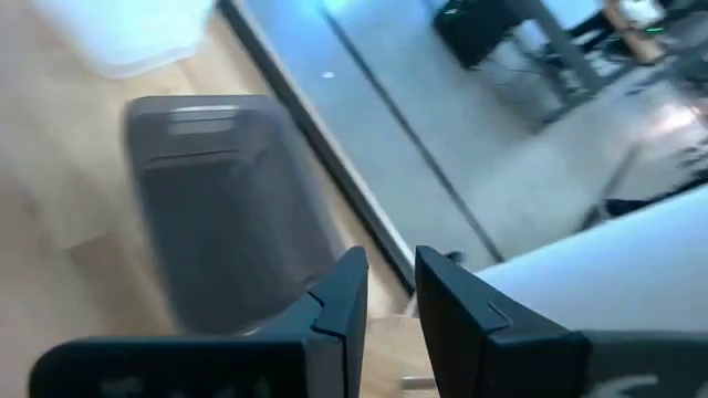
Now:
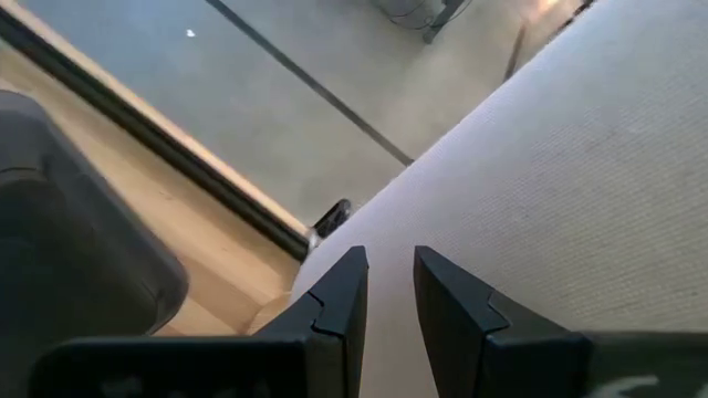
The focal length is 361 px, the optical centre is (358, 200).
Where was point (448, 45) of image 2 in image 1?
[553, 141]
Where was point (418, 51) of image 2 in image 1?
[522, 138]
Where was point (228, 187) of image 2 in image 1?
[369, 210]
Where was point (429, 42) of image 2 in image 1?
[536, 133]
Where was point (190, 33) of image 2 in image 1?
[327, 73]
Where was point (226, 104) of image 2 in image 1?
[337, 139]
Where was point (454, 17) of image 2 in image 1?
[565, 117]
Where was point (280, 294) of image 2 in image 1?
[387, 315]
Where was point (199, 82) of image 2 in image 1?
[322, 115]
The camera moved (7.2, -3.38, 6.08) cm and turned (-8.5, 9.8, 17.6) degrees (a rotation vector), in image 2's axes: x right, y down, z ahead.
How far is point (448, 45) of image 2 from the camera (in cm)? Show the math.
In image 1: (553, 141)
Lens distortion: small
With the camera's turn undone = (553, 141) rotated by (8.5, -9.8, -17.6) degrees = (453, 44)
Parallax in x = 453 − 448 = 5 px, too small to triangulate
Depth by eye ≈ 299.8 cm
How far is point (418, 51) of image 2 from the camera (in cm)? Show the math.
In image 1: (522, 138)
Lens distortion: small
With the camera's turn undone = (522, 138) rotated by (8.5, -9.8, -17.6) degrees = (425, 49)
Parallax in x = 425 − 418 = 7 px, too small to triangulate
Depth by eye ≈ 270.4 cm
